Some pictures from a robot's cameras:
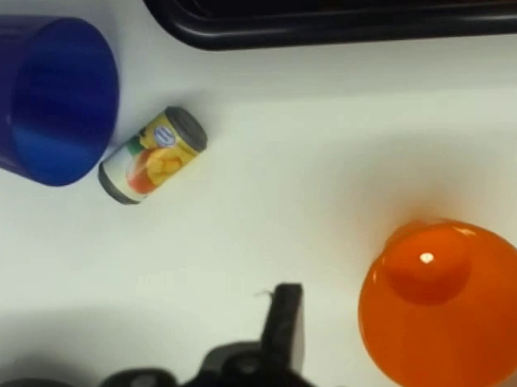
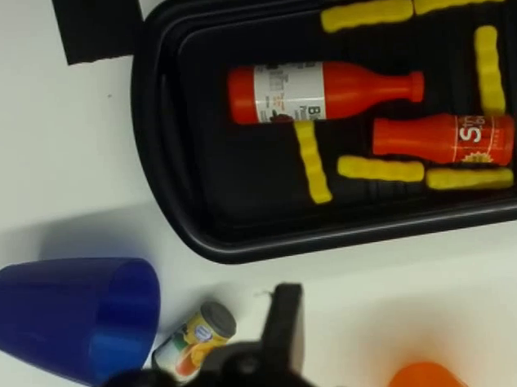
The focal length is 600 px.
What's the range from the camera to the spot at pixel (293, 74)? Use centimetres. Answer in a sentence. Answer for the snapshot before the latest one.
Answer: Seen from the camera, the spot at pixel (293, 74) lies at a depth of 31.6 cm.
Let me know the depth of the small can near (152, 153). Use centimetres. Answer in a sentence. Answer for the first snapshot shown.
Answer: The small can near (152, 153) is at a depth of 30.7 cm.
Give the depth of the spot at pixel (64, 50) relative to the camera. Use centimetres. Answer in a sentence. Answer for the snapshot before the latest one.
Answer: Relative to the camera, the spot at pixel (64, 50) sits at a depth of 30.7 cm.
